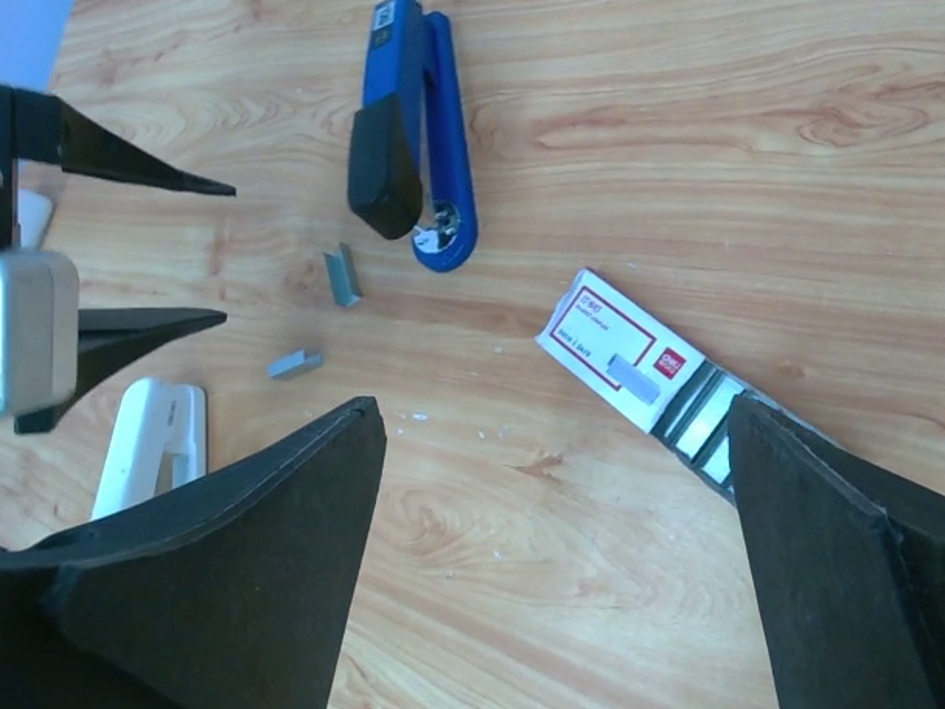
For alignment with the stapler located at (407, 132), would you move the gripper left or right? Left
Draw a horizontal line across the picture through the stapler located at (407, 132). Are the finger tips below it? Yes
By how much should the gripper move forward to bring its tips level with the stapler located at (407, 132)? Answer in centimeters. ~18.9 centimeters
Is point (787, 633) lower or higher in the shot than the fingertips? Lower
